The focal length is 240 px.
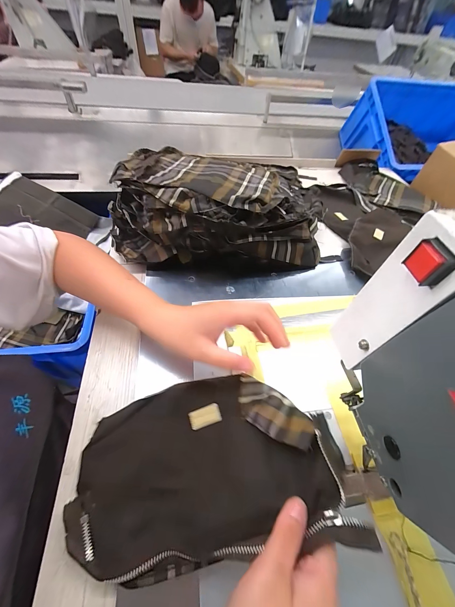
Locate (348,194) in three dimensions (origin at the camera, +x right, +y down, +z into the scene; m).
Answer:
(0.319, -0.286, 0.625)

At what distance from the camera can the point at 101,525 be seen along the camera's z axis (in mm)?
217

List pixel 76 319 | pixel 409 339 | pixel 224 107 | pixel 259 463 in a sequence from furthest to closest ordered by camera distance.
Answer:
pixel 224 107, pixel 76 319, pixel 259 463, pixel 409 339

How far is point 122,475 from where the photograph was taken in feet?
0.782

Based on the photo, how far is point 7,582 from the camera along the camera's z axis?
0.171 m

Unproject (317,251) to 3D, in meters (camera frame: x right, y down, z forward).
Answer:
(0.172, -0.098, 0.451)

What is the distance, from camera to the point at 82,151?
83.5 centimetres

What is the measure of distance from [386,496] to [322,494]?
106mm

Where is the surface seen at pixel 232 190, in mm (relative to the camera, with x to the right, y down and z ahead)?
(7, -174, 368)

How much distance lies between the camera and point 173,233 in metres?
0.376

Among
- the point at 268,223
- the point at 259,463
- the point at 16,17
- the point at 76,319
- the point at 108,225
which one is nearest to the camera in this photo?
the point at 259,463

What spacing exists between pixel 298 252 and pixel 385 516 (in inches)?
14.22

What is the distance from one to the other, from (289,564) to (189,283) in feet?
1.130

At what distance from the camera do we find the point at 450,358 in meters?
0.119

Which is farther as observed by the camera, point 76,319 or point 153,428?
point 76,319

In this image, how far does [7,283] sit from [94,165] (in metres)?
0.776

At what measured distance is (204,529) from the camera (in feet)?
0.674

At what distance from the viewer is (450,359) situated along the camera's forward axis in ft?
0.390

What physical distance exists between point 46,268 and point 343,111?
1300 mm

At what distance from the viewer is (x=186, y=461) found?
0.797 feet

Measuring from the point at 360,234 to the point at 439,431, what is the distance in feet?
1.484

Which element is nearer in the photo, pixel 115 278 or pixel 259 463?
pixel 259 463

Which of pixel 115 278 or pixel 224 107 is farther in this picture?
pixel 224 107
